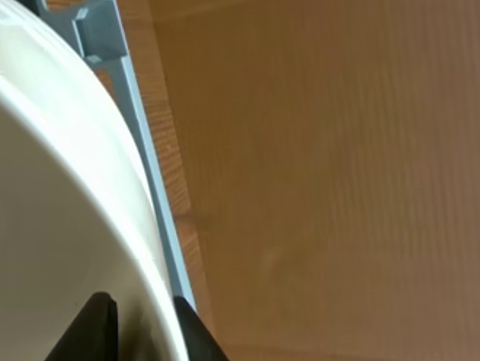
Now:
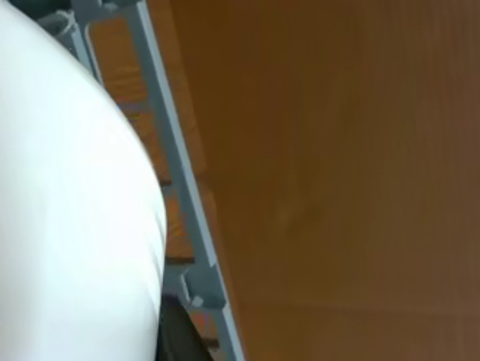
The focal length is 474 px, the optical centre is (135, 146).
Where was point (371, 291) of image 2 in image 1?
[357, 339]
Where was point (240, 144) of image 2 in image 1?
[225, 185]
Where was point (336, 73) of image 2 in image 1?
[323, 117]
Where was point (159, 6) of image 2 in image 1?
[146, 43]
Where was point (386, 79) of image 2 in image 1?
[372, 125]
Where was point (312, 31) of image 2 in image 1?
[298, 74]
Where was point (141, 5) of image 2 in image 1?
[126, 58]
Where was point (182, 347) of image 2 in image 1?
on the gripper
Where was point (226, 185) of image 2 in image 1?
[210, 226]
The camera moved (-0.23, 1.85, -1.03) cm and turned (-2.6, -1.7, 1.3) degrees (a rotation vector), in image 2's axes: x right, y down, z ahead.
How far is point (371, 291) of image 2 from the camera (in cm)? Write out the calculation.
Match in image 1: (357, 339)
Lens distortion: small
With the camera's turn undone = (357, 339) rotated by (2.6, 1.7, -1.3) degrees = (375, 312)
Disparity in y = 312 − 291 = 21 px
Pixels from centre = 312 − 146 = 166 px
Depth = (focal length × move down − pixels from centre × move ahead) ÷ disparity = (474 × 1.85 − 166 × (-1.03)) ÷ 21 = (876.9 − (-170.98)) ÷ 21 = 1047.88 ÷ 21 = 49.9 cm
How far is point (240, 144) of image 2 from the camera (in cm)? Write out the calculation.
Match in image 1: (225, 185)
Lens distortion: small
With the camera's turn undone = (225, 185) rotated by (2.6, 1.7, -1.3) degrees = (240, 161)
Disparity in y = 161 − 144 = 17 px
Pixels from centre = 161 − 146 = 15 px
Depth = (focal length × move down − pixels from centre × move ahead) ÷ disparity = (474 × 1.85 − 15 × (-1.03)) ÷ 17 = (876.9 − (-15.45)) ÷ 17 = 892.35 ÷ 17 = 52.5 cm
